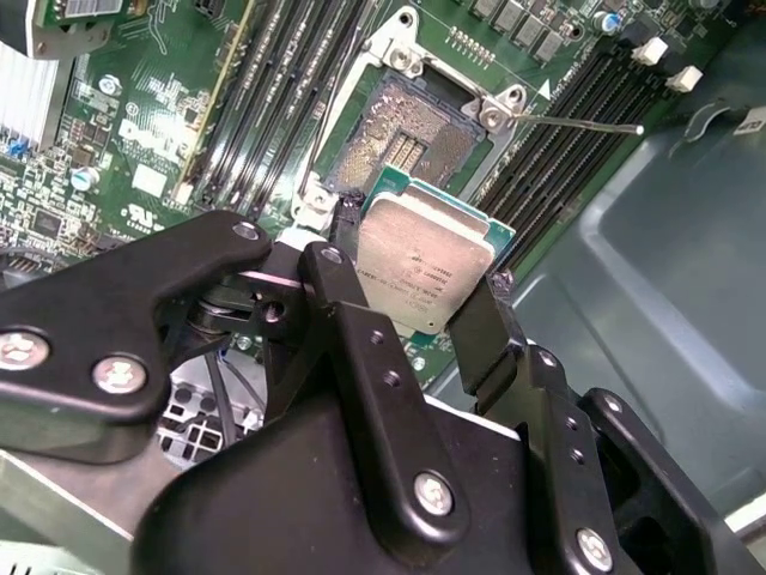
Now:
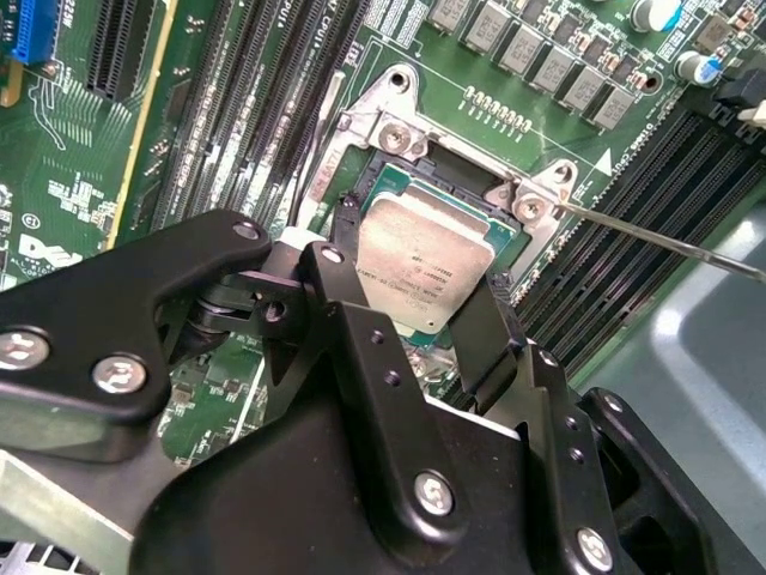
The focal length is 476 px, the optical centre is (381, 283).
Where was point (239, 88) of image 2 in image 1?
[296, 16]
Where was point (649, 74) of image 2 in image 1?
[574, 26]
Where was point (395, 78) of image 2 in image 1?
[403, 17]
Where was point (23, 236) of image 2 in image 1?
[124, 122]
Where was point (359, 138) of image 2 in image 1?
[376, 58]
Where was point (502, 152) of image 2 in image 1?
[474, 77]
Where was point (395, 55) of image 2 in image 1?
[404, 0]
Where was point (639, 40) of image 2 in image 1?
[568, 1]
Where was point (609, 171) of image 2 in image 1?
[549, 96]
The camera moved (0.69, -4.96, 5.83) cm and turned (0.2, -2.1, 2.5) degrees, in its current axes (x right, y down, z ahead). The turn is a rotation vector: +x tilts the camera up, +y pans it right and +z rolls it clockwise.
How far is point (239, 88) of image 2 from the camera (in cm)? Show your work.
Match in image 1: (296, 16)
Lens distortion: small
Without the rotation = (296, 16) rotated by (-0.2, 2.1, -2.5) degrees = (303, 23)
Parallax in y = 23 - 88 = -65 px
Pixels from centre = 23 - 283 = -260 px
Depth = (focal length × move down - pixels from centre × move ahead) / parallax = (476 × (-4.96) - (-260) × 5.83) / (-65) = (-2360.96 - (-1515.8)) / (-65) = -845.16 / (-65) = 13.0 cm
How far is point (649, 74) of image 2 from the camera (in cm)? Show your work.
Match in image 1: (574, 26)
Lens distortion: small
Without the rotation = (574, 26) rotated by (-0.2, 2.1, -2.5) degrees = (583, 16)
Parallax in x = 583 - 649 = -66 px
Pixels from centre = 583 - 381 = 202 px
Depth = (focal length × move right - pixels from centre × move ahead) / parallax = (476 × 0.69 - 202 × 5.83) / (-66) = (328.44 - 1177.66) / (-66) = -849.22 / (-66) = 12.9 cm
